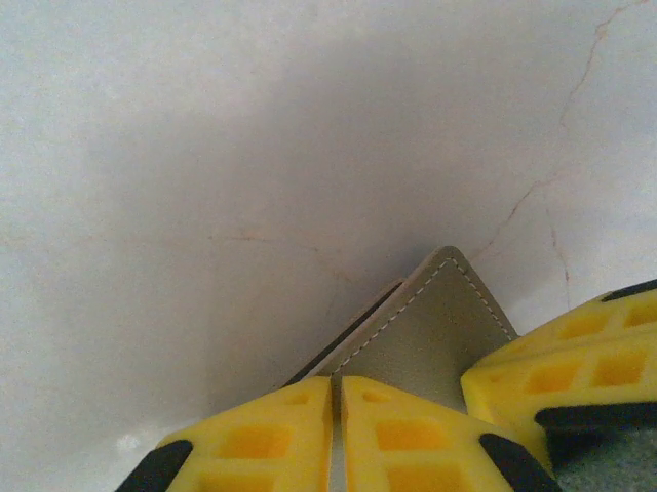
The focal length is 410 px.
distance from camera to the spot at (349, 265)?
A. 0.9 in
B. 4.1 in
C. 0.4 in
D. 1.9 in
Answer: B
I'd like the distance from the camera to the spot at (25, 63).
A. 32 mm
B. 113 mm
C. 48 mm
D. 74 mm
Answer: D
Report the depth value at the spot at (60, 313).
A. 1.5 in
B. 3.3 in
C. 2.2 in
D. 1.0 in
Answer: B
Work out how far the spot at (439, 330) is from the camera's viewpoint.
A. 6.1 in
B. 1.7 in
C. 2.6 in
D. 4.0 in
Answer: D
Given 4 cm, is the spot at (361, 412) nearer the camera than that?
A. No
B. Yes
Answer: A
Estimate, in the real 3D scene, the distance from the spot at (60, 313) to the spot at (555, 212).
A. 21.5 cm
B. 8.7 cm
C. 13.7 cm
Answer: C
